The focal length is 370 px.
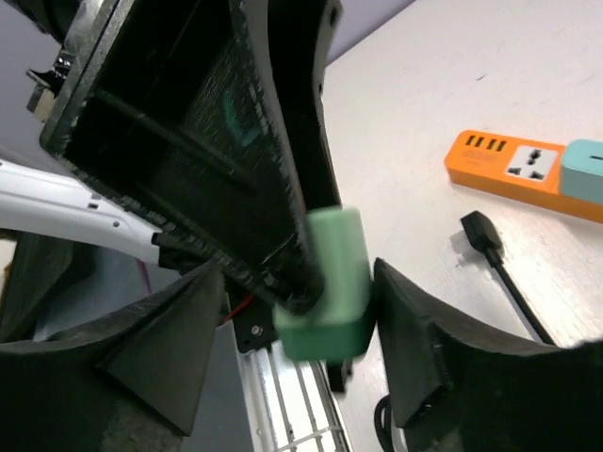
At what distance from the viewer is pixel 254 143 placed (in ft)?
0.33

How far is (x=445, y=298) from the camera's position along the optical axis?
1.146 ft

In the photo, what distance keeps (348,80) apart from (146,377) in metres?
0.56

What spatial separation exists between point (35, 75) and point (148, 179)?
4.2cm

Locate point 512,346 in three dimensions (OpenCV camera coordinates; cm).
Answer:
(3.6, 2.2, 6.5)

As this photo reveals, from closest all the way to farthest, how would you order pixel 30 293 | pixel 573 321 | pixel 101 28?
1. pixel 101 28
2. pixel 573 321
3. pixel 30 293

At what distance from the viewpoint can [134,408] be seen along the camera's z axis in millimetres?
78

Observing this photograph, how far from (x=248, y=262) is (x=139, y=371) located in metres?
0.04

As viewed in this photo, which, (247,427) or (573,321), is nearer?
(573,321)

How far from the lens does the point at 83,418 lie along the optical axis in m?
0.06

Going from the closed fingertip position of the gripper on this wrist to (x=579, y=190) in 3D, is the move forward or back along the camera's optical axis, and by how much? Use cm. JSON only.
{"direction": "forward", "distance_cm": 13.8}

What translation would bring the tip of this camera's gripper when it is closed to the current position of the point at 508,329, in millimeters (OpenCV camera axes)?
(174, 70, 161)

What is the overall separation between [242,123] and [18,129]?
2.069 ft

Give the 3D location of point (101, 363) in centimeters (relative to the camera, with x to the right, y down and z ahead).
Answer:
(-3.7, 2.5, 6.5)

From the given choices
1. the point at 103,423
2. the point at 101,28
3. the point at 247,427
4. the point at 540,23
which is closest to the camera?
the point at 103,423

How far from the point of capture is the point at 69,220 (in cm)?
33.6

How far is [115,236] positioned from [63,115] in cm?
28.3

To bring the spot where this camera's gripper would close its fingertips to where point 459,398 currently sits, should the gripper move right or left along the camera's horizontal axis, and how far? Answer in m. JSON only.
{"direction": "right", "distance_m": 0.031}

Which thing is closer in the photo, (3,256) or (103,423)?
(103,423)

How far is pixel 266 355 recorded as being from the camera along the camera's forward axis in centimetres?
42.0

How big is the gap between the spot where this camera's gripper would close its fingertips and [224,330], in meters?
0.35

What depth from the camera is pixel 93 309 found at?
634 mm

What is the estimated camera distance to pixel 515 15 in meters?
0.46

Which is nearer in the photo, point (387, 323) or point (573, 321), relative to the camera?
point (387, 323)

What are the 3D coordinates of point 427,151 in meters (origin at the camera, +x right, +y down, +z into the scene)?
(0.140, -0.086, 0.435)

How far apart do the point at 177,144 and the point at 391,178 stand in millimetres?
369

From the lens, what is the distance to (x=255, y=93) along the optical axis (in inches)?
3.76
